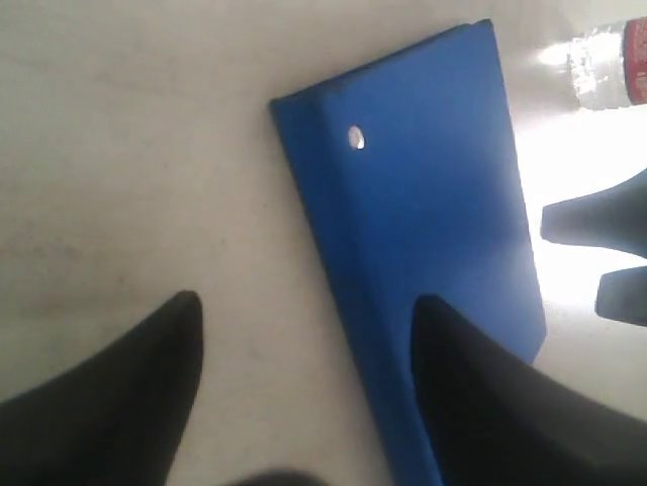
Input: Between pixel (434, 219) and pixel (278, 328), what's the distance? (in centimetres) Reply in plain English.
Output: The distance from pixel (434, 219) to pixel (278, 328) is 7.6 centimeters.
Input: Relative to pixel (95, 272), how far back does pixel (278, 328) sit? (in centimetres) Reply in plain English.
Output: The extra depth of pixel (278, 328) over pixel (95, 272) is 4.1 centimeters.
Input: Give the depth of pixel (283, 192) relative to the camera. (in centimetres) Reply in plain English.
Output: The depth of pixel (283, 192) is 16.5 centimeters.
Input: Estimate how far from the lens pixel (527, 391) is. (in centimetres) Reply in plain English.
Output: The distance from the camera to pixel (527, 391) is 7.1 centimeters.
Input: Which is further off, pixel (434, 219) or pixel (538, 75)? Reply in plain English.
Output: Given pixel (434, 219) and pixel (538, 75), the farther one from the lens is pixel (538, 75).
Input: What's the camera's distance to pixel (201, 92)? (in centimetres) Reply in plain English.
Output: The estimated depth of pixel (201, 92) from the camera is 14.4 centimeters.
